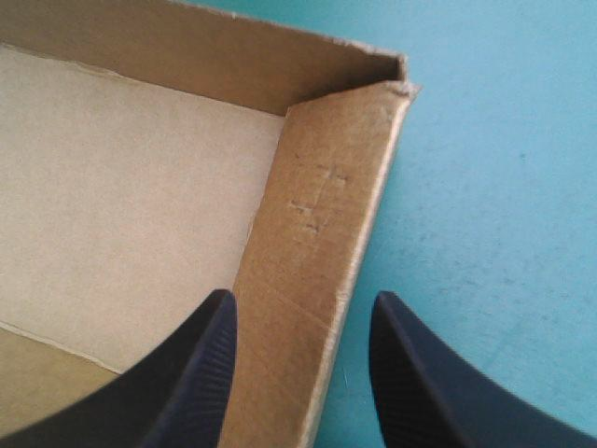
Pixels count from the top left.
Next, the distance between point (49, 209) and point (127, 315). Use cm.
about 8.3cm
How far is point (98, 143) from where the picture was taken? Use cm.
about 29.1cm
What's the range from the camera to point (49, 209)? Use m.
about 0.292m
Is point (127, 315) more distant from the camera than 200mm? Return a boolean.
true
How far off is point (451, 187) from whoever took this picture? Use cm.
about 25.8cm
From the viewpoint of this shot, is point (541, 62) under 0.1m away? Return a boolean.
false
